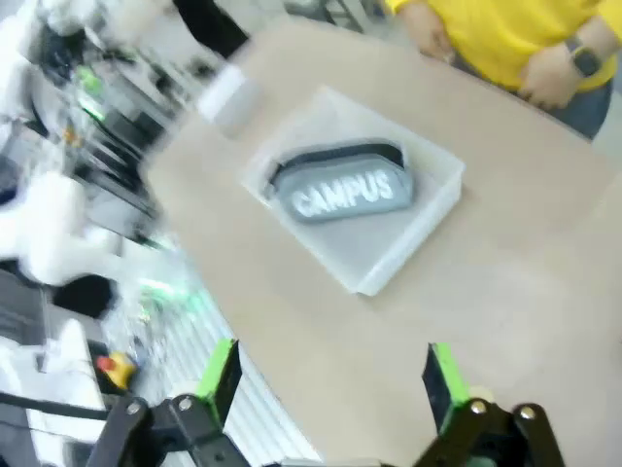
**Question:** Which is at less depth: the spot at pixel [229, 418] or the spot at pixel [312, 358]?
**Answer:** spot at pixel [312, 358]

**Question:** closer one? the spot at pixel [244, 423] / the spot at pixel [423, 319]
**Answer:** spot at pixel [423, 319]

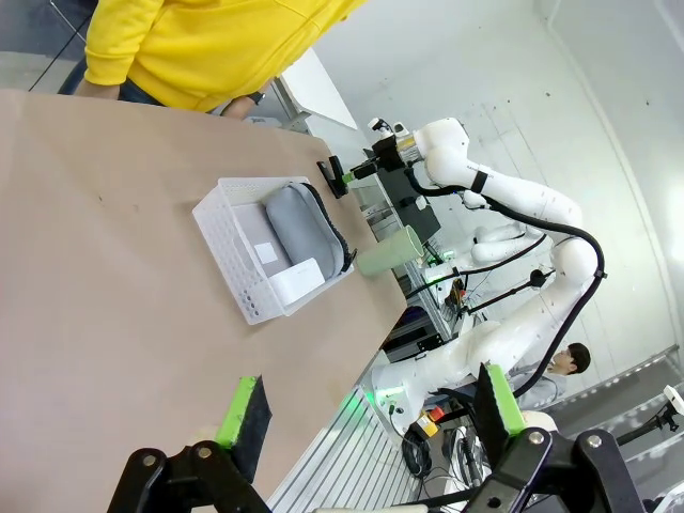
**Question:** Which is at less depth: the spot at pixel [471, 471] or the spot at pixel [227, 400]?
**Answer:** spot at pixel [227, 400]

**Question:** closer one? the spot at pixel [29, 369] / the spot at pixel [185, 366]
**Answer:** spot at pixel [29, 369]

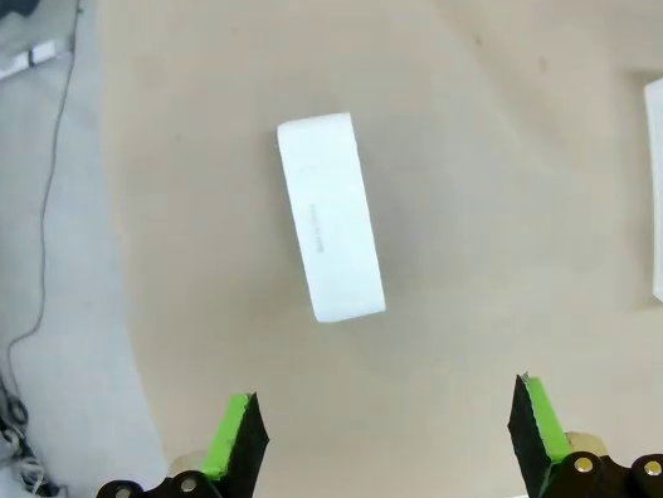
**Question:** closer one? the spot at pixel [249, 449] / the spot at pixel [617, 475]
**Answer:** spot at pixel [617, 475]

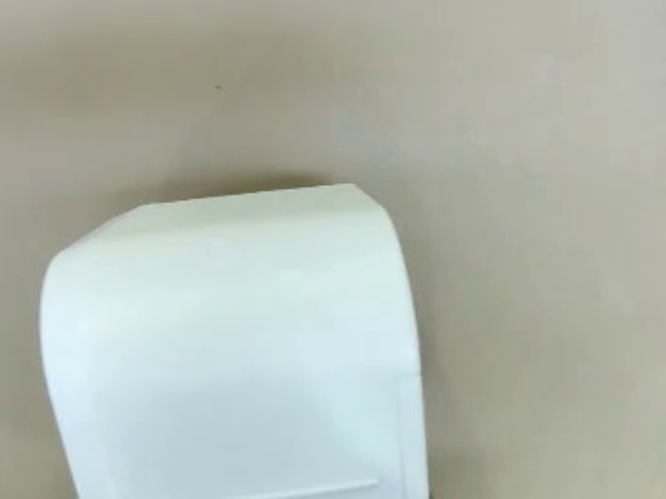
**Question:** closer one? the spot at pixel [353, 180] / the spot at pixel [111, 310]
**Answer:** spot at pixel [111, 310]

